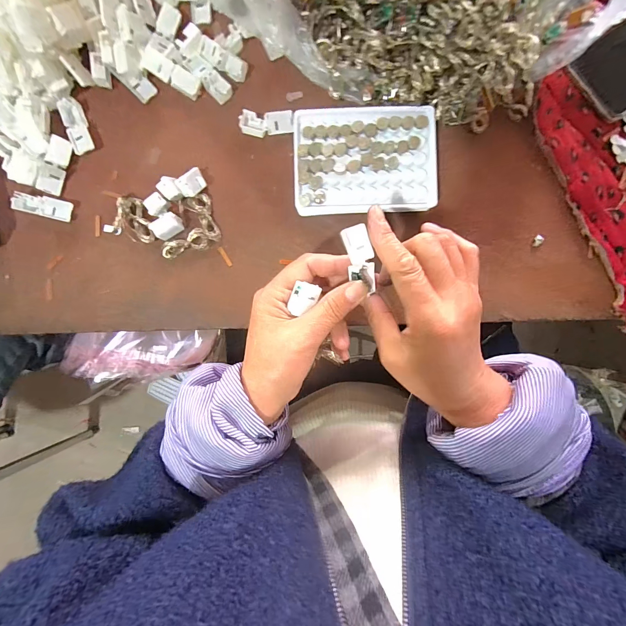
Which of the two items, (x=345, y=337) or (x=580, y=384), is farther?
(x=580, y=384)

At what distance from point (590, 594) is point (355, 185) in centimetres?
31.6

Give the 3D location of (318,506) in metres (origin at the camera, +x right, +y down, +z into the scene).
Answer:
(0.004, 0.155, 0.249)

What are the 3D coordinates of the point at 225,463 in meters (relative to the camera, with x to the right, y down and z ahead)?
(-0.068, 0.116, 0.239)

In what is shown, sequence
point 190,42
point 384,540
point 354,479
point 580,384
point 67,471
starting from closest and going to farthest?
point 384,540 < point 354,479 < point 190,42 < point 580,384 < point 67,471

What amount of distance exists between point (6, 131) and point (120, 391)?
0.533 metres

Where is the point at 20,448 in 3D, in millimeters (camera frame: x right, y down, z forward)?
(-1075, 496, 1140)

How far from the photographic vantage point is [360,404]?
413 millimetres

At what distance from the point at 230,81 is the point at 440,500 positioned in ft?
1.397

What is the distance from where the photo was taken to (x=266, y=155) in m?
0.324

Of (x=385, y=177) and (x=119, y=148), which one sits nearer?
(x=385, y=177)

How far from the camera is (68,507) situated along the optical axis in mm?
274

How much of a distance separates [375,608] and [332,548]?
0.046 meters

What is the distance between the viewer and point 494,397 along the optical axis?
9.71 inches

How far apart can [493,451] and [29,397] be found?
1460 millimetres

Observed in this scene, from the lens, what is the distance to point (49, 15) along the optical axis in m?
0.269

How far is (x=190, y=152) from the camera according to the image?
0.328 meters

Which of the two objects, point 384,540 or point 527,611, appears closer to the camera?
point 527,611

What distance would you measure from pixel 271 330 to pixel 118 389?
62.0 centimetres

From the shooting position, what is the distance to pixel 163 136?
32.9cm

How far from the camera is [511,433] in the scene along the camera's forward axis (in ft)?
0.753

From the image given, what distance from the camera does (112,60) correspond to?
0.308 meters

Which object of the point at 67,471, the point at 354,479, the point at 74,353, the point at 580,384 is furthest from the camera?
the point at 67,471
